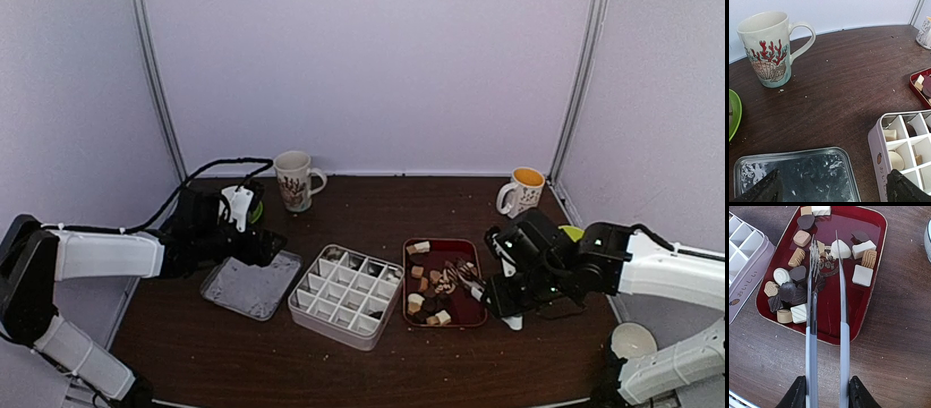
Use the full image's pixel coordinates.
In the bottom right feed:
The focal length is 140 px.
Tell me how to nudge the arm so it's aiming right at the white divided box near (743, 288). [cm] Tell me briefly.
Move the gripper 13.7 cm to the left and 2.9 cm up.

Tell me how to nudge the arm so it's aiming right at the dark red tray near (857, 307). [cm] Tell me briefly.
Move the gripper 4.6 cm to the right and 0.1 cm up.

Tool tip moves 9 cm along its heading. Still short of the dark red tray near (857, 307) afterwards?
yes

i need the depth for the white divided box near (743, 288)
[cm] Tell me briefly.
It's roughly 21.0 cm from the lens.

